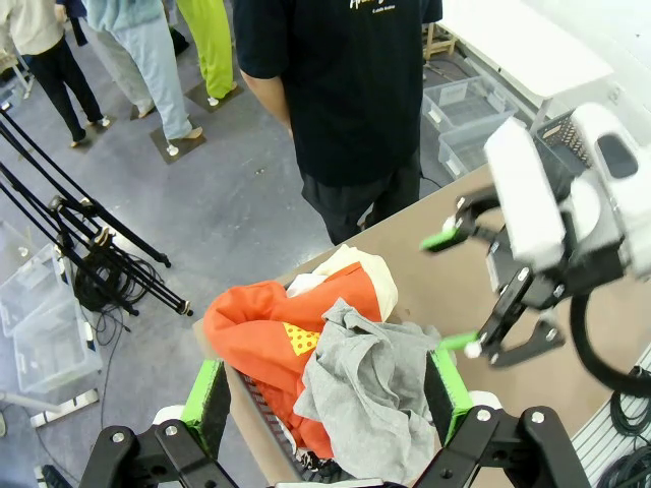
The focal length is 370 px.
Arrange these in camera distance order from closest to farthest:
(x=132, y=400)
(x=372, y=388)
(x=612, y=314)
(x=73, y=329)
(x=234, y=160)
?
(x=372, y=388) → (x=612, y=314) → (x=132, y=400) → (x=73, y=329) → (x=234, y=160)

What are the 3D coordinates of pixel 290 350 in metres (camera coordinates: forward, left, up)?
(0.465, 0.043, -0.137)

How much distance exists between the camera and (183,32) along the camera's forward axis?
9.206ft

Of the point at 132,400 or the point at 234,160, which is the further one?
the point at 234,160

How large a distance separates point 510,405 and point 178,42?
129.12 inches

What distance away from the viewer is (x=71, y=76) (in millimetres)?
1890

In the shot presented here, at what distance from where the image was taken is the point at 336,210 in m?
1.028

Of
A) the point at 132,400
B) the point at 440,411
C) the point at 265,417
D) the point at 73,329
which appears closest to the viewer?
the point at 440,411

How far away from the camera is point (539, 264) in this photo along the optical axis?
0.175 m

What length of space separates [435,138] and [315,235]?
0.928 meters

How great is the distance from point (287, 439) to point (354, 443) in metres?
0.158

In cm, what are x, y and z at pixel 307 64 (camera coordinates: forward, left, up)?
(64.3, 3.0, 34.3)

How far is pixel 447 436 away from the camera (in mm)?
103

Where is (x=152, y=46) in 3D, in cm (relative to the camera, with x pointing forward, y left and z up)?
(142.5, 80.9, 93.8)

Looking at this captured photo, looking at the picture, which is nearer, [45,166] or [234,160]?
[234,160]

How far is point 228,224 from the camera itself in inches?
71.65

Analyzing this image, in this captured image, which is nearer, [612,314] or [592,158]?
[592,158]

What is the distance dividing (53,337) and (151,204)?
941 mm

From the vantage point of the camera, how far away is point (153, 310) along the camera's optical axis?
163.1cm

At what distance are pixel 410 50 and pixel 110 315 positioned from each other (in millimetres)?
1757

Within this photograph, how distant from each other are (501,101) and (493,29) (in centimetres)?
104.5

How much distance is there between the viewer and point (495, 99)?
81.91 inches

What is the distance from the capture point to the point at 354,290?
1.704 feet
